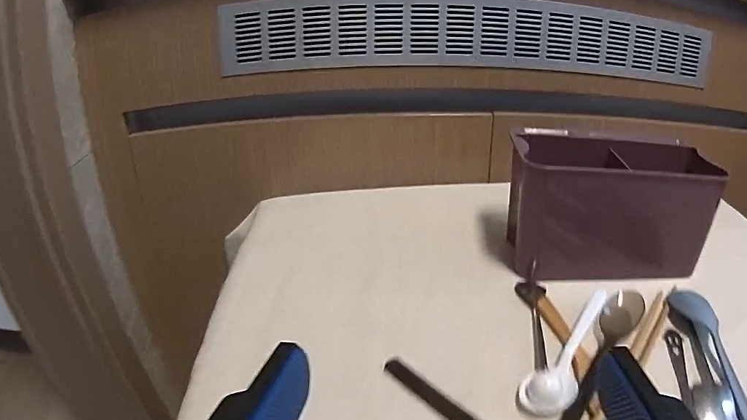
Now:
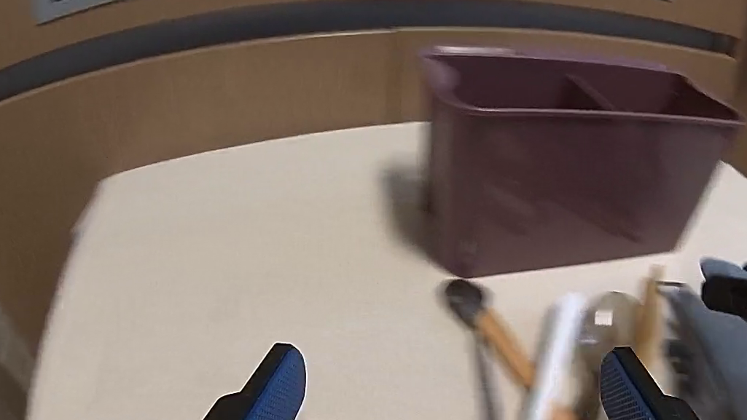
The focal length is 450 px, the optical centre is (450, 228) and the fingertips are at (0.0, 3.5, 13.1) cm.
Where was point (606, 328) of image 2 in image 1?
[619, 308]
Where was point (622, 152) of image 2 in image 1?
[636, 198]
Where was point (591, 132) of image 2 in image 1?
[613, 183]
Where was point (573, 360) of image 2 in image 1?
[594, 325]
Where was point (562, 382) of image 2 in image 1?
[585, 337]
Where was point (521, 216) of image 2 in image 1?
[572, 244]
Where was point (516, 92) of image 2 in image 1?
[573, 160]
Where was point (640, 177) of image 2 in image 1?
[657, 221]
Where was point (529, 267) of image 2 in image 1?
[577, 278]
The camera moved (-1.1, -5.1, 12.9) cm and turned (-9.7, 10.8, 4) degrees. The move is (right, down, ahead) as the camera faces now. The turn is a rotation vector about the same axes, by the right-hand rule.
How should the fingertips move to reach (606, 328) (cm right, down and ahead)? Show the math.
Match in image 1: (619, 308)
Lens distortion: small
Without the rotation = (619, 308) rotated by (9.7, -10.8, -4) degrees = (528, 220)
Shift in y = 220 - 328 = -108 px
Pixels from centre = 220 - 228 = -8 px
Depth = (focal length * move down - pixels from centre * move ahead) / shift = (450 * (-5.1) - (-8) * 12.9) / (-108) = (-2295 - (-103.2)) / (-108) = -2191.8 / (-108) = 20.3 cm
Right of the camera: about 7.5 cm
Down from the camera: about 4.8 cm
From the fingertips = (right, down, depth) - fingertips = (7.5, 4.8, 20.3) - (0.0, 3.5, 13.1) = (7.5, 1.3, 7.2) cm
Between the fingers? no
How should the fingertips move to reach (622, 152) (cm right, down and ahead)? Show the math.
Match in image 1: (636, 198)
Lens distortion: small
Without the rotation = (636, 198) rotated by (9.7, -10.8, -4) degrees = (541, 114)
Shift in x = 541 - 622 = -81 px
Pixels from centre = 541 - 450 = 91 px
Depth = (focal length * move right - pixels from centre * move ahead) / shift = (450 * (-1.1) - 91 * 12.9) / (-81) = (-495 - 1173.9) / (-81) = -1668.9 / (-81) = 20.6 cm
Right of the camera: about 8.3 cm
Down from the camera: about -3.7 cm
From the fingertips = (right, down, depth) - fingertips = (8.3, -3.7, 20.6) - (0.0, 3.5, 13.1) = (8.3, -7.2, 7.5) cm
Between the fingers? no
